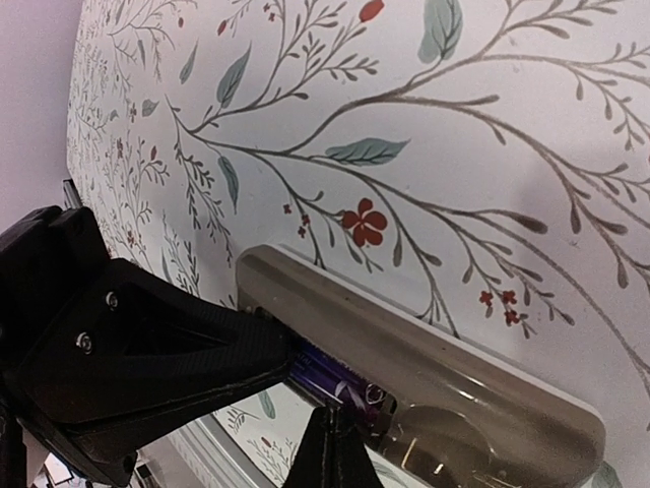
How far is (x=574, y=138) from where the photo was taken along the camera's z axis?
6.2cm

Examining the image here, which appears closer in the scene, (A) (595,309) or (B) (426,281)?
(A) (595,309)

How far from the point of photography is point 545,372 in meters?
0.07

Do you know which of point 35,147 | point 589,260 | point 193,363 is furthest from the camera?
point 35,147

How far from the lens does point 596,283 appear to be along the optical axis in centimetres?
6.4

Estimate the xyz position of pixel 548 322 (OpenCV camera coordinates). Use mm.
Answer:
(56, 20, 73)

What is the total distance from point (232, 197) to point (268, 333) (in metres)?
0.07

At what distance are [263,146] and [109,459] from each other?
128mm

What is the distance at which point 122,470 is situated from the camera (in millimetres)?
99

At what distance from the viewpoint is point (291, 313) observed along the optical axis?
10.4cm

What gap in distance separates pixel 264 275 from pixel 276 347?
0.082ft

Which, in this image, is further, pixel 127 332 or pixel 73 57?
pixel 73 57

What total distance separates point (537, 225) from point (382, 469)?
0.364ft

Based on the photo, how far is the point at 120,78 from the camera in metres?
0.23

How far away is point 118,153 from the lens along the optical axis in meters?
0.25

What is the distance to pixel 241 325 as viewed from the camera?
0.11m

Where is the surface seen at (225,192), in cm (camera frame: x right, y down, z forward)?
(-4.5, -2.2, 15.1)

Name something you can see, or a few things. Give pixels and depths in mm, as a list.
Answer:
- remote [458, 355]: 82 mm
